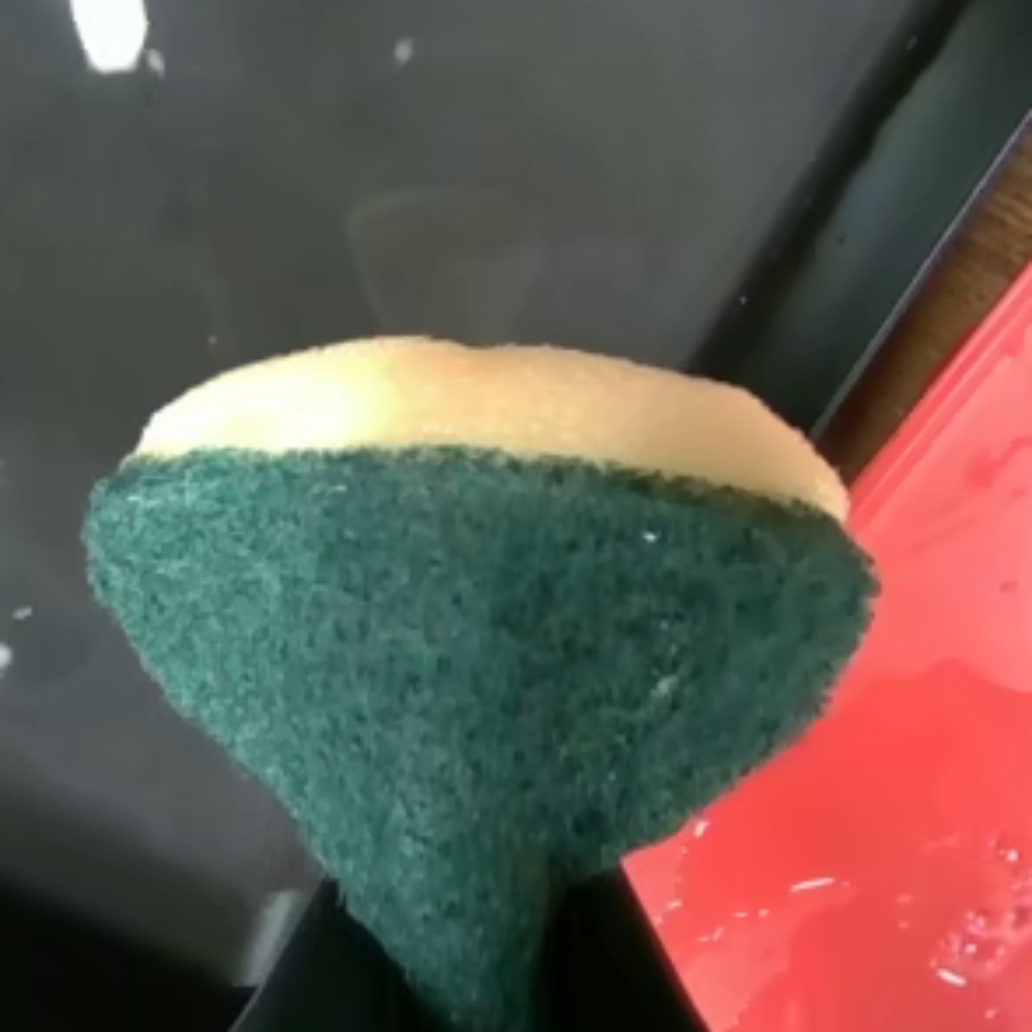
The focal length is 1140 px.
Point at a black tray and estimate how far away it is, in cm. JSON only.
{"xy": [575, 85], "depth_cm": 17.4}
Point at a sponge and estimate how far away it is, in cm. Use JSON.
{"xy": [484, 578], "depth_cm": 6.8}
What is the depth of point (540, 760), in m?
0.073
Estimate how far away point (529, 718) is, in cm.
7.2
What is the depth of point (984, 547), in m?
0.198
